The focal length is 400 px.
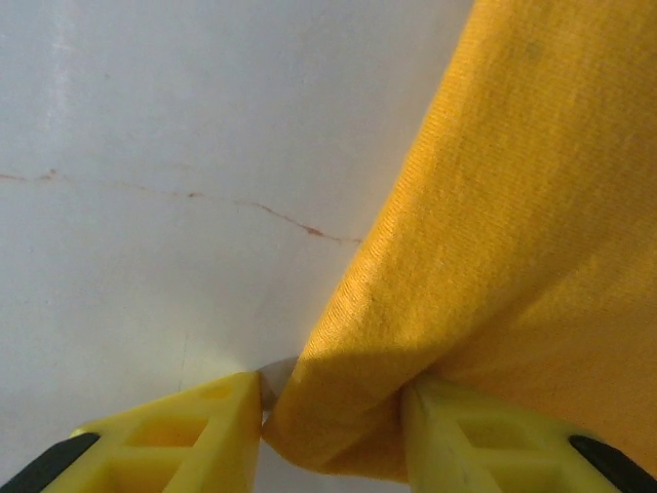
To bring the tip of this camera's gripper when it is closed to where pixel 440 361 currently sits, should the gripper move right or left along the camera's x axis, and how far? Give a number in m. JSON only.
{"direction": "right", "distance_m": 0.023}

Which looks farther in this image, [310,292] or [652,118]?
[310,292]

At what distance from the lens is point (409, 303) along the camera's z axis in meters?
0.07

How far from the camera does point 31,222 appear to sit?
0.07 metres

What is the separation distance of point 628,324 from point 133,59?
0.10 meters

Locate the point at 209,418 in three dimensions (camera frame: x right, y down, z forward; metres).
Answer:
(-0.020, 0.030, 0.069)

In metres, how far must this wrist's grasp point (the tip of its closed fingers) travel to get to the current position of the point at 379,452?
0.02

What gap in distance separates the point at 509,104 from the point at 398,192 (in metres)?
0.02

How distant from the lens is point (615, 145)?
0.209ft

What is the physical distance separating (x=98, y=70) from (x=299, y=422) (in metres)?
0.08

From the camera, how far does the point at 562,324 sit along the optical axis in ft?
0.26

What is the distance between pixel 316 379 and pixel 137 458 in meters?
0.04

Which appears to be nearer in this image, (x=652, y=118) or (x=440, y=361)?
(x=652, y=118)

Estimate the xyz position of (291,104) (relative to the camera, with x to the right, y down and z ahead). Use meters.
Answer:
(-0.006, -0.024, 0.067)

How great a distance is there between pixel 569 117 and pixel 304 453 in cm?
8.4

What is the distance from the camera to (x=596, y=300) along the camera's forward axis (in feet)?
0.25

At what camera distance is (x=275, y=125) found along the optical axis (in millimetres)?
69

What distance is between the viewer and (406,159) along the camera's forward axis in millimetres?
72

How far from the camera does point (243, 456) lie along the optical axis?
0.256ft

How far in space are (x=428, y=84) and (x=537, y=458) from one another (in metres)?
0.06

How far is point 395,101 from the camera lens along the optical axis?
0.07 metres

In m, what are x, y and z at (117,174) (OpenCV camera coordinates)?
(-0.037, -0.013, 0.071)

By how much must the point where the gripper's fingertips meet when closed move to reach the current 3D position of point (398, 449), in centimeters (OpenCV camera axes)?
(1.6, 1.4, 0.0)
